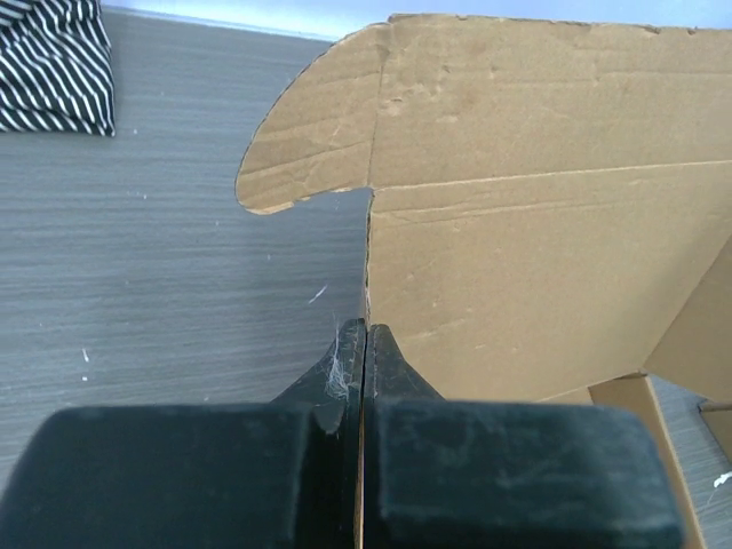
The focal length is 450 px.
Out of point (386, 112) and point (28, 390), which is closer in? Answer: point (386, 112)
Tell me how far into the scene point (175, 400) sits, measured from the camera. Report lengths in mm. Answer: ~336mm
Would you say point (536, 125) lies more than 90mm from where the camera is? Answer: yep
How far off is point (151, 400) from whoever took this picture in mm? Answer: ~331mm
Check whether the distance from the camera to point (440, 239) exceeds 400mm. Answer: nope
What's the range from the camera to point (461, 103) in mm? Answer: ~142mm
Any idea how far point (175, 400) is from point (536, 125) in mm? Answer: ~308mm
